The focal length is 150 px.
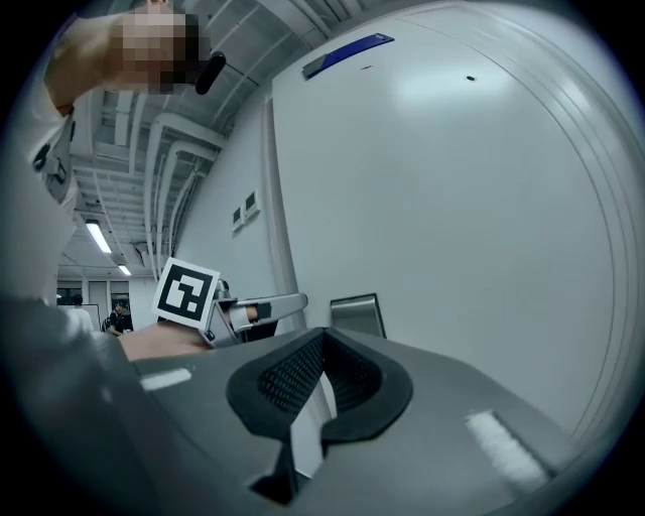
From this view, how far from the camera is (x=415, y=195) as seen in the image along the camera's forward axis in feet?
0.572

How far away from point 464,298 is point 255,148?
0.749m

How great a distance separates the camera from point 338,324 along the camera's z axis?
0.205 m

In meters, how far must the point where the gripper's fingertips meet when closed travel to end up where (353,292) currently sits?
0.110

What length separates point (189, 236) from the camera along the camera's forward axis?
1148mm

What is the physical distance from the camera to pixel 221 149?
0.813 metres

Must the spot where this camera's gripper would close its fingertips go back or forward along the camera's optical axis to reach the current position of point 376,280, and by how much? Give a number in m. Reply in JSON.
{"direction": "forward", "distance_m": 0.088}

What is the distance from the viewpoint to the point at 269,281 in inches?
15.88

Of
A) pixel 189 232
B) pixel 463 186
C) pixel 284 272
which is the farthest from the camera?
pixel 189 232

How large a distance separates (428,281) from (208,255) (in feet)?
3.299

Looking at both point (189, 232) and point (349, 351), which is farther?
point (189, 232)

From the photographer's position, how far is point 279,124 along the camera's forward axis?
12.44 inches

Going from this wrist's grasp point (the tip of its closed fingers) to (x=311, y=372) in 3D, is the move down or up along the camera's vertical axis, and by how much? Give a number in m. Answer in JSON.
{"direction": "down", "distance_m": 0.022}

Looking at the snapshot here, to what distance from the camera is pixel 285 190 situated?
28.4cm

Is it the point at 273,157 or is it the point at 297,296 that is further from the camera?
the point at 273,157

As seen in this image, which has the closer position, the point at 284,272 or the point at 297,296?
the point at 297,296

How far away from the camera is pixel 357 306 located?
0.636 ft

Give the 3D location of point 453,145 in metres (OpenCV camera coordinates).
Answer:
(0.174, -0.150, 0.146)

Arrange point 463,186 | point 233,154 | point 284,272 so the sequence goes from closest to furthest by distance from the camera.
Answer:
point 463,186
point 284,272
point 233,154

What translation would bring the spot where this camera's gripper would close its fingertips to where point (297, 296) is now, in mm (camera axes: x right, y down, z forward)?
(-36, 10, 108)

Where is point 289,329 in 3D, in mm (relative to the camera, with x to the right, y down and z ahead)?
(-91, 182, 339)

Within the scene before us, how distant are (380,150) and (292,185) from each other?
0.169 meters

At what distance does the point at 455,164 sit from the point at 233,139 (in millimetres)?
1073

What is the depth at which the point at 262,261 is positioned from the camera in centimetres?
42.5

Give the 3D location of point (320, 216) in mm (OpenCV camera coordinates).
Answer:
(-10, -62, 242)

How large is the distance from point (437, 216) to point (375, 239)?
86mm

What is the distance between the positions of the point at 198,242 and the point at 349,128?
121.7 centimetres
